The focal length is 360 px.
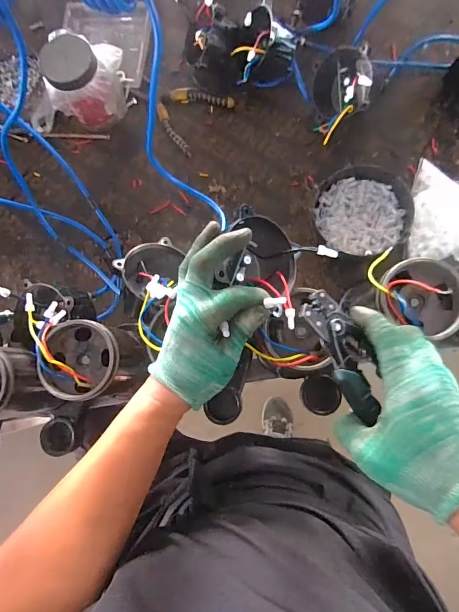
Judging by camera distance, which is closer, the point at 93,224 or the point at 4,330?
the point at 4,330

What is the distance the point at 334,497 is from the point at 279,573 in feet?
0.47

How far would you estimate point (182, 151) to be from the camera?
63.2 centimetres

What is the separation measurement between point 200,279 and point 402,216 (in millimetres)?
385

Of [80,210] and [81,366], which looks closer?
[81,366]

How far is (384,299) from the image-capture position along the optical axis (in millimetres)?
388

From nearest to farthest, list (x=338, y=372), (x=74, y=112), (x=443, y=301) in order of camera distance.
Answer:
1. (x=338, y=372)
2. (x=443, y=301)
3. (x=74, y=112)

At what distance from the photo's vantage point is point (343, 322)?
316mm

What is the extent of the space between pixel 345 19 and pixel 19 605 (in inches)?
33.36

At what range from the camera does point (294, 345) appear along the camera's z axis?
16.51 inches

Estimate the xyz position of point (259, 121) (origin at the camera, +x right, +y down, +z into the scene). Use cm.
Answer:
(5.2, -32.2, 63.4)

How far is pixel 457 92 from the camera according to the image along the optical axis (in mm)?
594

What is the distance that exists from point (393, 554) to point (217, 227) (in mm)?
336

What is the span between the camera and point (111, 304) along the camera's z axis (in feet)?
1.93

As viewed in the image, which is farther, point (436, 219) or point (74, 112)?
point (74, 112)

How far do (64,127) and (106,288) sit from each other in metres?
0.32

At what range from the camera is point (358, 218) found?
0.57m

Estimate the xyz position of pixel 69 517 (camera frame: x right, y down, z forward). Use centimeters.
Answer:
(-13.0, 17.2, 29.6)

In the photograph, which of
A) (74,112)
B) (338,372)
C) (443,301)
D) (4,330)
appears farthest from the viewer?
(74,112)

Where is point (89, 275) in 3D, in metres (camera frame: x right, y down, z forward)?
(-0.240, -0.053, 0.624)

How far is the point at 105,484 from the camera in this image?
307mm

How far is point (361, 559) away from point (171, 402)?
21.0 cm

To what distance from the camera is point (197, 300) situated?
32.6 centimetres
